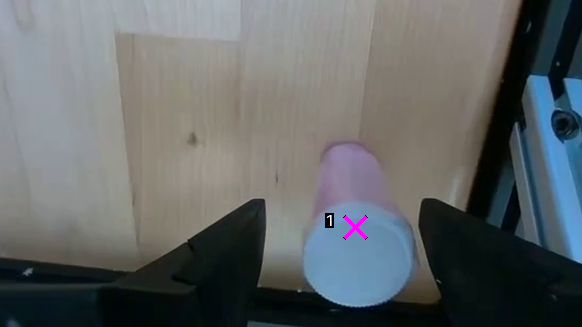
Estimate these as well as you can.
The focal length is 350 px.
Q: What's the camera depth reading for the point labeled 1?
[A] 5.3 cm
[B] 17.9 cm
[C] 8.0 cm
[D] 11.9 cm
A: [C] 8.0 cm
